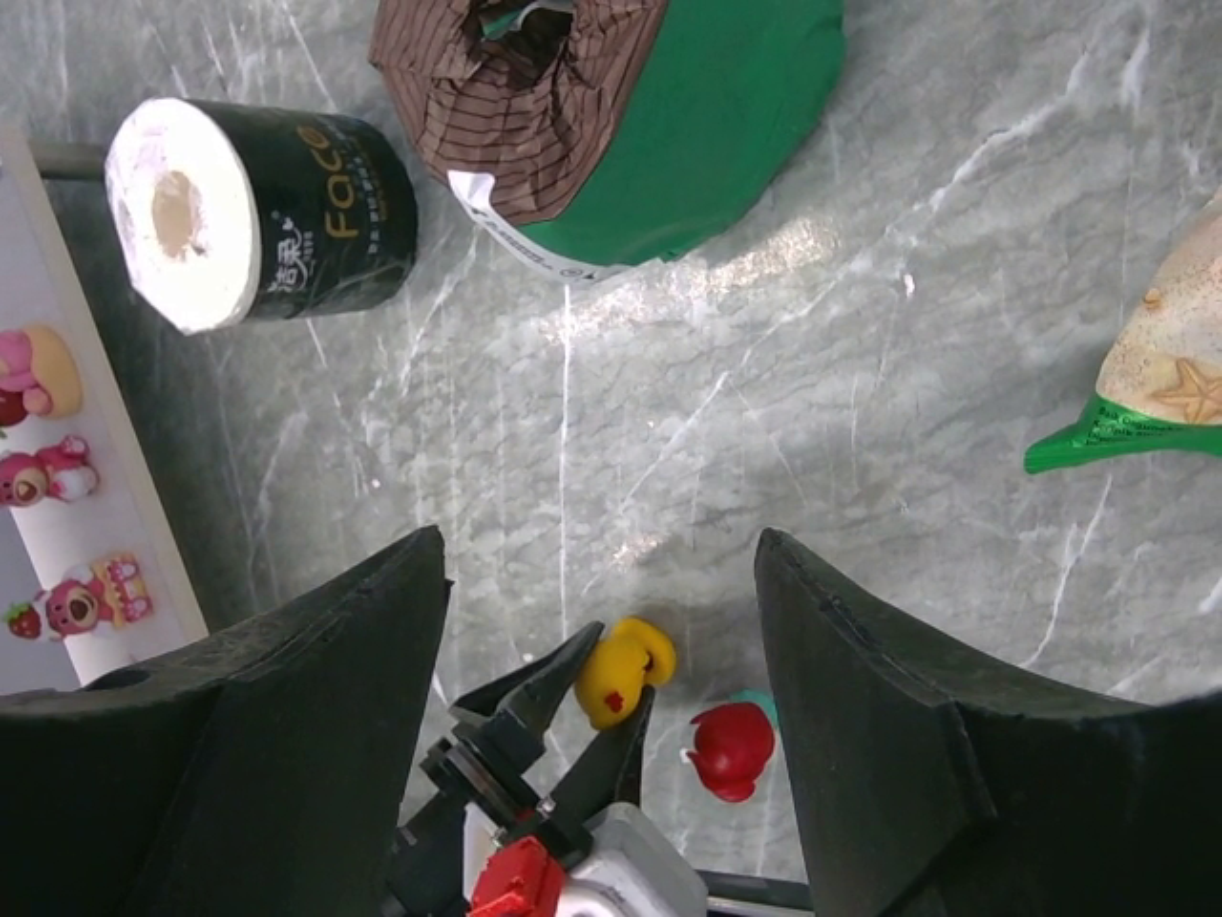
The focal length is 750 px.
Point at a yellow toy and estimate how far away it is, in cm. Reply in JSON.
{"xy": [634, 658], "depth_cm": 36.2}
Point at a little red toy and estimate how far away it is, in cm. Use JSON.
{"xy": [58, 472], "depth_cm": 48.9}
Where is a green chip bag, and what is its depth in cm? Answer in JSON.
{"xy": [1156, 400], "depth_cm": 19.6}
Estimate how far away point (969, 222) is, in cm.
26.9
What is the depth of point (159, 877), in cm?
6.4
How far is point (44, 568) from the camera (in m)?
0.595
